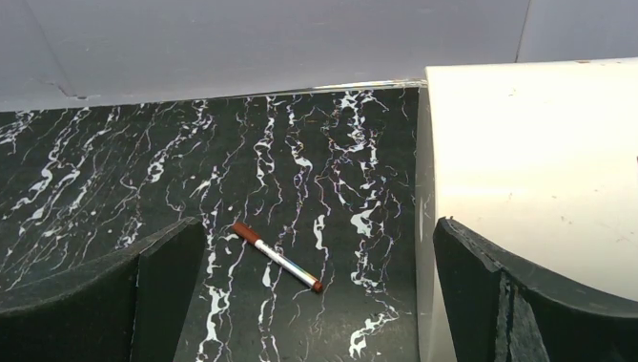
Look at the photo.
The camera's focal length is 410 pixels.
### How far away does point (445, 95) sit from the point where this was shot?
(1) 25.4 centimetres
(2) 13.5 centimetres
1

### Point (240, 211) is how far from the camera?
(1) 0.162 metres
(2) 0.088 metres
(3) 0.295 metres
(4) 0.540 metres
4

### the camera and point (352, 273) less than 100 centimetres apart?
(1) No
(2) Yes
2

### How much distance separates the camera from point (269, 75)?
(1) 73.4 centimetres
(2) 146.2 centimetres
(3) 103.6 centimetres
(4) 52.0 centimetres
1

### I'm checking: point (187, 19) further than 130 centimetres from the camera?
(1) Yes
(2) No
2

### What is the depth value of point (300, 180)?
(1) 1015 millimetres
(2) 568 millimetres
2

